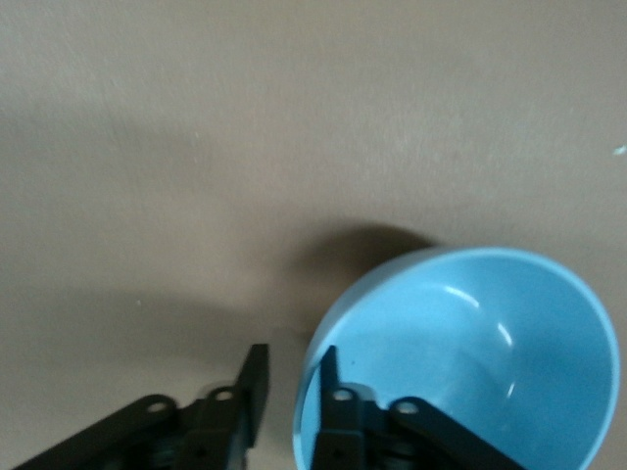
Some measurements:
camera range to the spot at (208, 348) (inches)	7
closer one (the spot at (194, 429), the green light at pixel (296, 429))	Green light not found.
